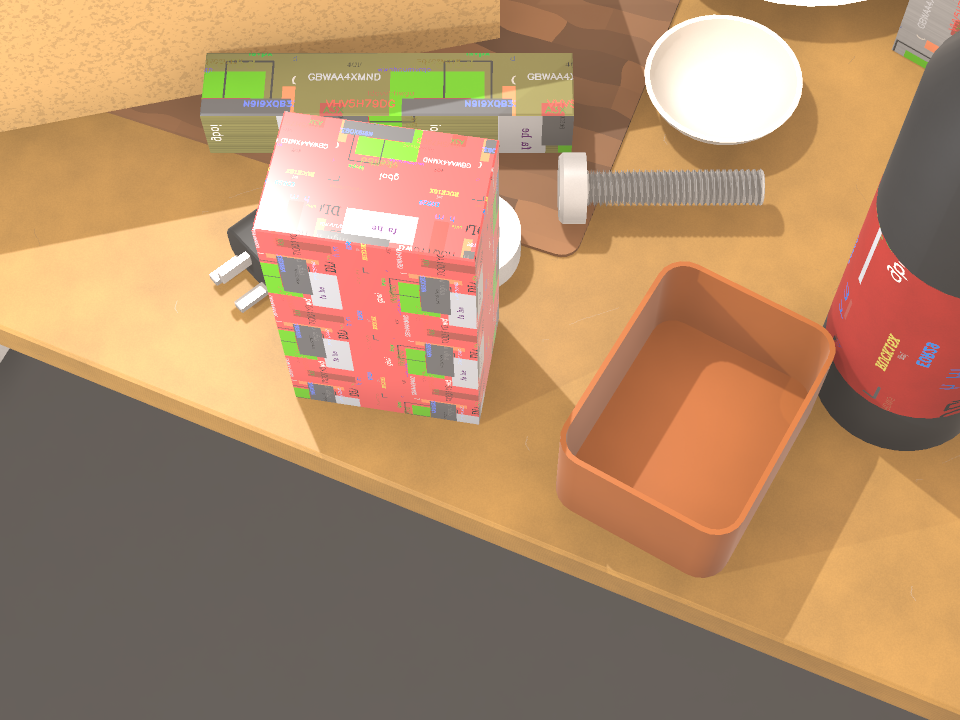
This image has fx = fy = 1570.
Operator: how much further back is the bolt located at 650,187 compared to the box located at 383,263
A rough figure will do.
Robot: around 165 mm
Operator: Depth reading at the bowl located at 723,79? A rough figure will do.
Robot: around 891 mm
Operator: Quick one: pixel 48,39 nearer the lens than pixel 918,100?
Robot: no
